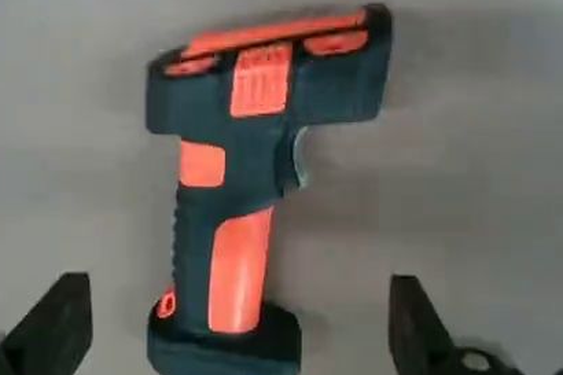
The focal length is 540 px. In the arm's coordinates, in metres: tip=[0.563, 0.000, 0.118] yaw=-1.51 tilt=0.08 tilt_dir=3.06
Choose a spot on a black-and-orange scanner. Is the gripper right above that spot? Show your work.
Black-and-orange scanner: at (239, 91)
Spot straight below the gripper: (257, 195)
Offset right in the picture ~ -0.005 m
Offset up in the picture ~ 0.047 m
Picture right, in the arm's axes = (cos(yaw), sin(yaw)) = (cos(-1.51), sin(-1.51)) = (0.061, -0.998)
Picture up, in the arm's axes = (-sin(yaw), cos(yaw)) = (0.998, 0.061)
Move = offset right * picture right + offset up * picture up = -0.005 * (0.061, -0.998) + 0.047 * (0.998, 0.061) = (0.047, 0.008) m
Target = tip + move = (0.563, 0.000) + (0.047, 0.008) = (0.610, 0.008) m
Length of the move = sqrt(0.047**2 + 0.008**2) = 0.048 m
Lined up (within 0.02 m)? 0.048 >= 0.02, so no
